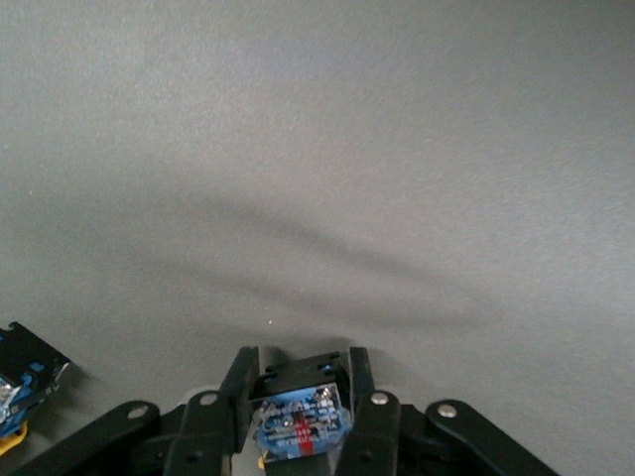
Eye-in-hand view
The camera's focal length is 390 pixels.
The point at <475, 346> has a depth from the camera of 161 millimeters.
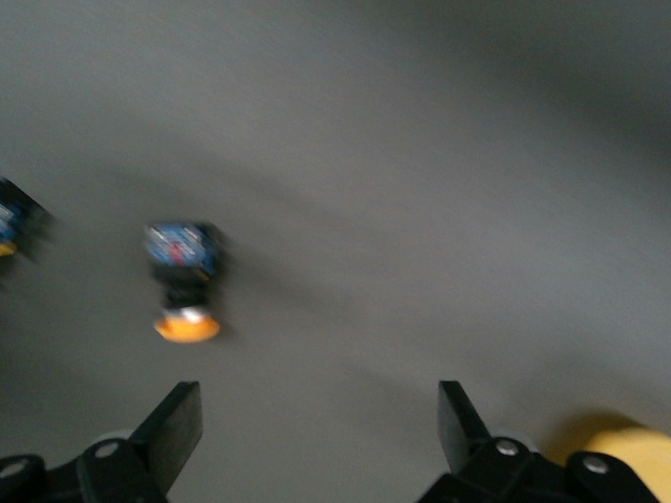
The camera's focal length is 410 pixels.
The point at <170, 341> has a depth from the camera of 311 millimeters.
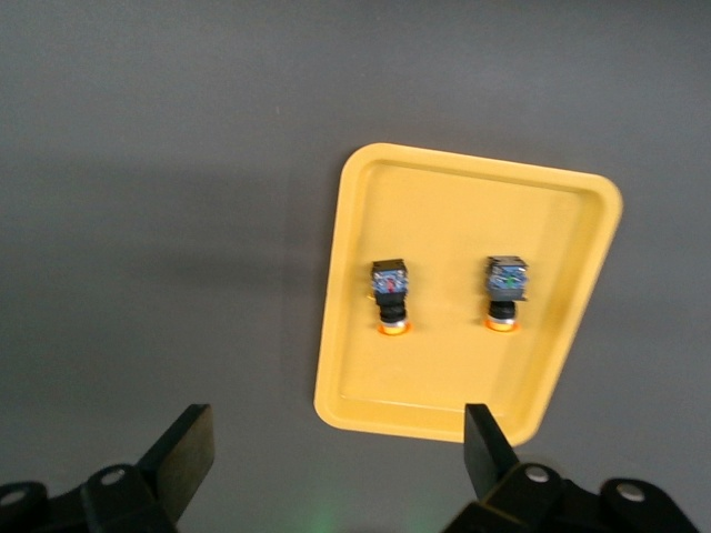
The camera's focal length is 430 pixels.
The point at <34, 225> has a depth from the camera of 448 millimeters.
